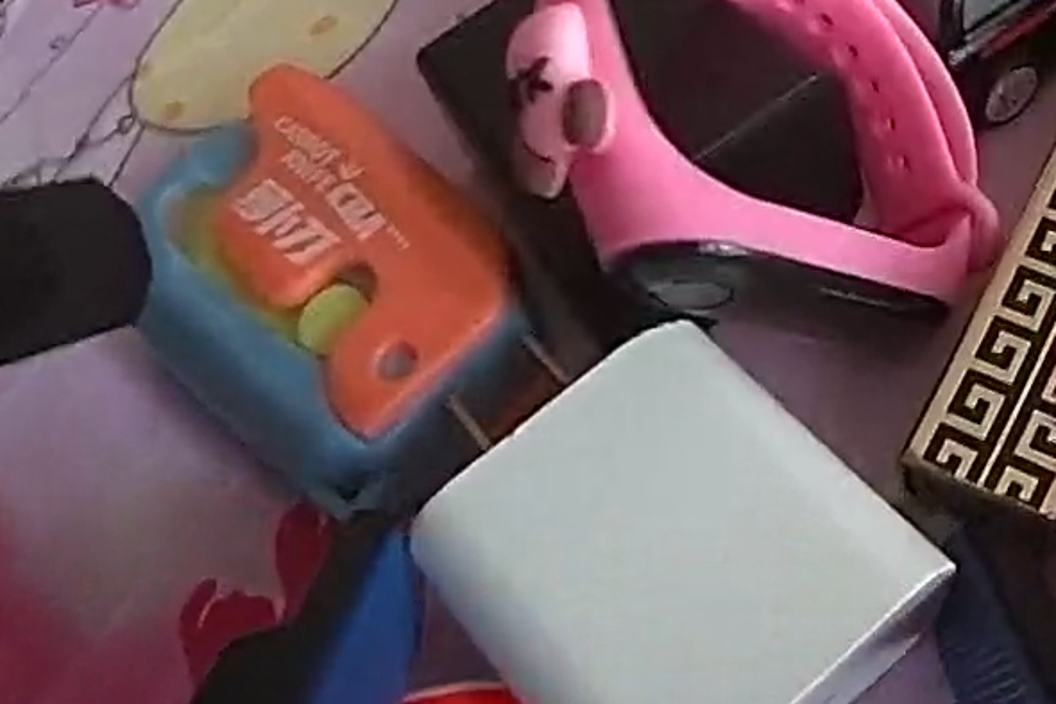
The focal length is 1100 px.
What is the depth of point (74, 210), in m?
0.112
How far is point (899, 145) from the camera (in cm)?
13.7
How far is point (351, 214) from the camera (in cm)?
14.5
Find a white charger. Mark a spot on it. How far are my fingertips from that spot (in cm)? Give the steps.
Where the fingertips would meet: pixel (675, 551), depth ≈ 12.9 cm
White charger: pixel (677, 570), depth ≈ 10.2 cm
Ahead = object depth - fingertip depth = 10.2 - 12.9 = -2.7 cm
Right of the fingertips ≈ 0.0 cm
Down from the fingertips ≈ -0.6 cm
Straight-line distance = √(ahead² + right² + down²) = √((-2.7)² + 0.0² + (-0.6)²) = 2.8 cm
